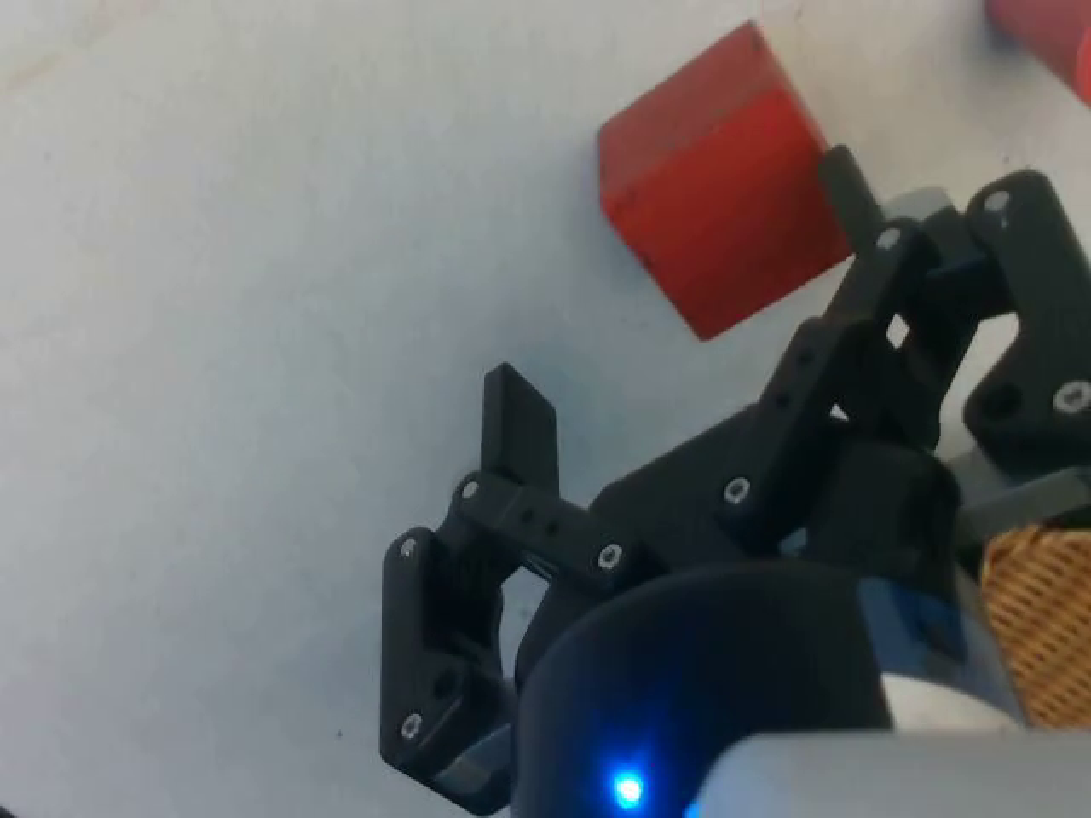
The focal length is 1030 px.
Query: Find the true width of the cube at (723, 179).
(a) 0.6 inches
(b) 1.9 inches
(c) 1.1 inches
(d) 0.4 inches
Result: b
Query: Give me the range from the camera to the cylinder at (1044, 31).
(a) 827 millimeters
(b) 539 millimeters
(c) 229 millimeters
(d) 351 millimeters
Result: c
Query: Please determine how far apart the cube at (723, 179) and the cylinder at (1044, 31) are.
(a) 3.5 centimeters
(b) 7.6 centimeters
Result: b
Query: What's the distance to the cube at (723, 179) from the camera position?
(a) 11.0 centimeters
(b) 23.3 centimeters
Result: b
